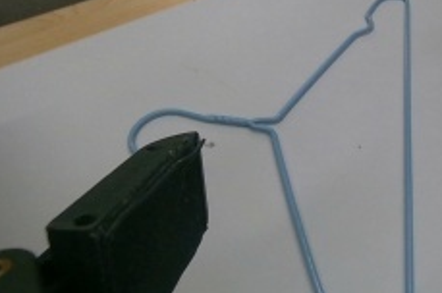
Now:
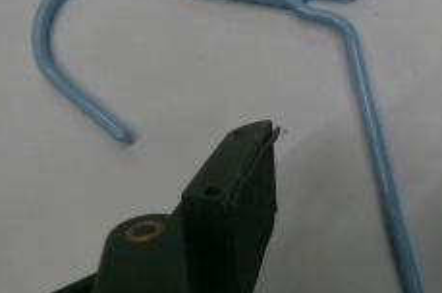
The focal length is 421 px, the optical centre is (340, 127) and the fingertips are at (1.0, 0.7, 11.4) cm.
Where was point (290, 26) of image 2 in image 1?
[247, 134]
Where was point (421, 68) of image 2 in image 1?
[307, 149]
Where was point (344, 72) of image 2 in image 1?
[271, 151]
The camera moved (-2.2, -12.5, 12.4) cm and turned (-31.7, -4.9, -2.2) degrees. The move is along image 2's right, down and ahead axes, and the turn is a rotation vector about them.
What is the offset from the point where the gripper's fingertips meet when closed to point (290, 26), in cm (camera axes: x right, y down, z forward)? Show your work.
In image 1: (247, 134)
Lens distortion: small
Corrected for the turn = (247, 134) rotated by (31.7, 4.9, 2.2) degrees = (278, -125)
Shift in y = -125 - 26 = -151 px
Pixels from centre = -125 - 127 = -252 px
Depth = (focal length * move down - pixels from centre * move ahead) / shift = (421 * (-12.5) - (-252) * 12.4) / (-151) = (-5262.5 - (-3124.8)) / (-151) = -2137.7 / (-151) = 14.2 cm
Right of the camera = (x - centre x) * depth / focal length = (290 - 340) * 14.2 / 421 = -1.7 cm
Down from the camera = (y - centre y) * depth / focal length = (26 - 127) * 14.2 / 421 = -3.4 cm
Offset = (right, down, depth) - fingertips = (-1.7, -3.4, 14.2) - (1.0, 0.7, 11.4) = (-2.7, -4.1, 2.8) cm
Between the fingers? no
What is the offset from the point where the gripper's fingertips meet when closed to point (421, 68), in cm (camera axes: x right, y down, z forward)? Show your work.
In image 1: (307, 149)
Lens distortion: small
Corrected for the turn = (307, 149) rotated by (31.7, 4.9, 2.2) degrees = (346, -104)
Shift in y = -104 - 68 = -172 px
Pixels from centre = -104 - 127 = -231 px
Depth = (focal length * move down - pixels from centre * move ahead) / shift = (421 * (-12.5) - (-231) * 12.4) / (-172) = (-5262.5 - (-2864.4)) / (-172) = -2398.1 / (-172) = 13.9 cm
Right of the camera = (x - centre x) * depth / focal length = (421 - 340) * 13.9 / 421 = 2.7 cm
Down from the camera = (y - centre y) * depth / focal length = (68 - 127) * 13.9 / 421 = -1.9 cm
Offset = (right, down, depth) - fingertips = (2.7, -1.9, 13.9) - (1.0, 0.7, 11.4) = (1.7, -2.6, 2.5) cm
Between the fingers? no
